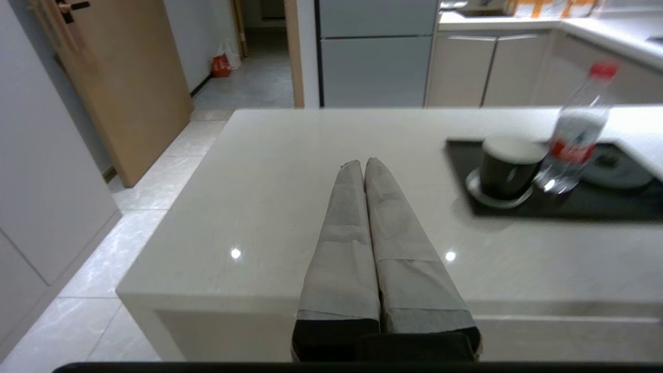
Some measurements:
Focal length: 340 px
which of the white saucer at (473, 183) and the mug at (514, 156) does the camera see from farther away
The white saucer.
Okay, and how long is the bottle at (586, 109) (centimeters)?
About 21.8 cm.
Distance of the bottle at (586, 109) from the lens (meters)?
About 0.509 m.
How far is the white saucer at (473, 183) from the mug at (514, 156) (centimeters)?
About 9.9 cm.
